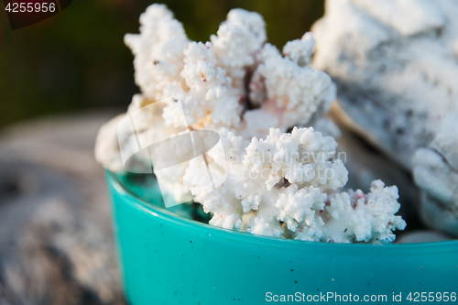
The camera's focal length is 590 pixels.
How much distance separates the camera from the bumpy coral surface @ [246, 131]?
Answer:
0.157 m
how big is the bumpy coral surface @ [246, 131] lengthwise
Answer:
0.085 m
